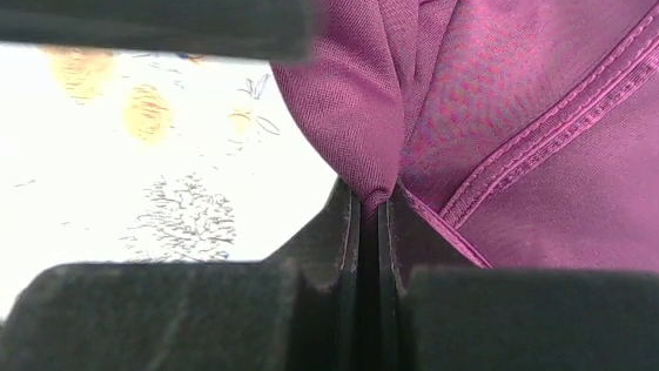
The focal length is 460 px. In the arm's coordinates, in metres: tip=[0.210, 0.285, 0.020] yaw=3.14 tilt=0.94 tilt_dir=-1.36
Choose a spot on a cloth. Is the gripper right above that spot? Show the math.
Cloth: pixel (520, 66)
Spot straight below the gripper: (379, 181)
Gap right in the image: about 0.047 m
Gap up in the image: about 0.037 m
Image right, in the arm's axes = (cos(yaw), sin(yaw)) = (cos(3.14), sin(3.14)) = (-1.000, 0.002)
Image up, in the arm's axes = (-sin(yaw), cos(yaw)) = (-0.002, -1.000)
Move = gap right * image right + gap up * image up = 0.047 * (-1.000, 0.002) + 0.037 * (-0.002, -1.000) = (-0.047, -0.037) m
New position = tip + move = (0.210, 0.285) + (-0.047, -0.037) = (0.163, 0.248) m
Distance to move = sqrt((-0.047)^2 + (-0.037)^2) = 0.060 m
Lined up (within 0.02 m)? 0.060 >= 0.02, so no
